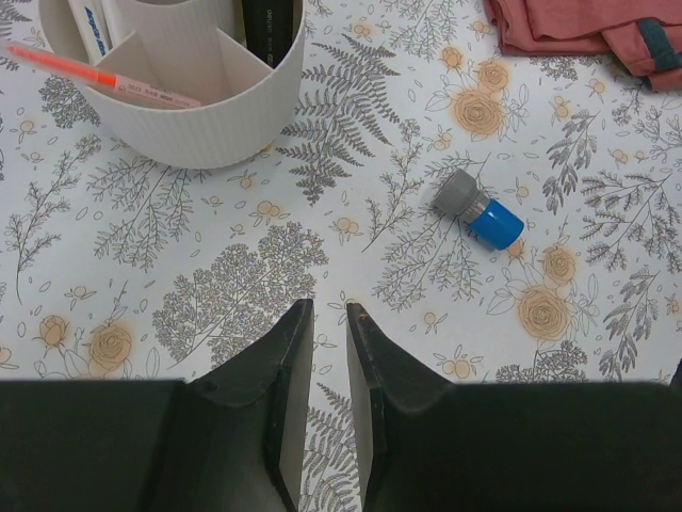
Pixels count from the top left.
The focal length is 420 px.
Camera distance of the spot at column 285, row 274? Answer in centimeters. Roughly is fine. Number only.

30

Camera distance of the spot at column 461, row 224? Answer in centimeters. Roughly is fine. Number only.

32

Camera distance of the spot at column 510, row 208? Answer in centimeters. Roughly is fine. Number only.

33

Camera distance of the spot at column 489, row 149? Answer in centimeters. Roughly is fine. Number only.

34

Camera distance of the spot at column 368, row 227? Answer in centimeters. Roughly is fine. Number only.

32

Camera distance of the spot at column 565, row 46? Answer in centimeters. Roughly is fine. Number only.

36

